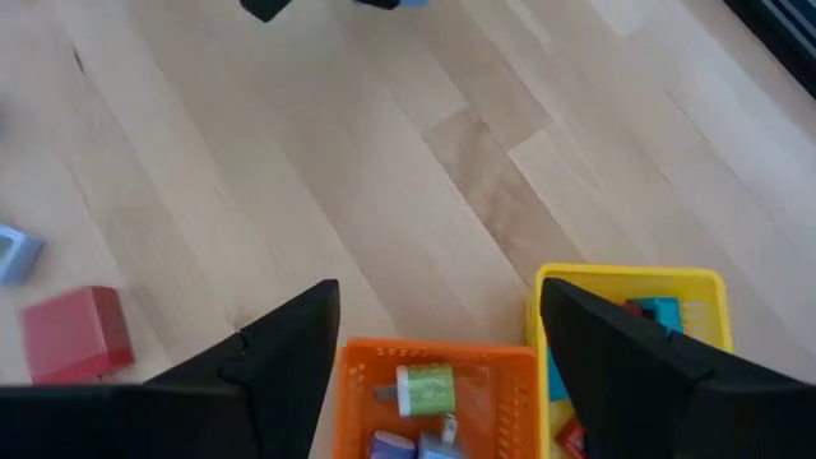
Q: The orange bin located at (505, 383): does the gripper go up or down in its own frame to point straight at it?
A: Down
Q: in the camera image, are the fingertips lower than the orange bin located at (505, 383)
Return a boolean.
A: False
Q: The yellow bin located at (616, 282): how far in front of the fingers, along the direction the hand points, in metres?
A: 0.129 metres
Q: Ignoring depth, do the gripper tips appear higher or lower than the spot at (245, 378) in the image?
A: Higher
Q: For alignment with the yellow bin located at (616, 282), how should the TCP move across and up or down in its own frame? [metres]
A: Right by 0.118 metres, down by 0.064 metres
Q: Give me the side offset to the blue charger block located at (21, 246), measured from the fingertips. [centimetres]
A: Left by 27.1 centimetres
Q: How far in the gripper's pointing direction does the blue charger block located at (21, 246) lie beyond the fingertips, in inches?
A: 6.3 inches
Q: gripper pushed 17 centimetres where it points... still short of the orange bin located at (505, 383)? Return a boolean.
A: False
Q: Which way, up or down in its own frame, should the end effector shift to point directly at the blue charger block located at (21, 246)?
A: Down
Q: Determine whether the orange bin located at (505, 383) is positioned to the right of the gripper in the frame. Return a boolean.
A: True
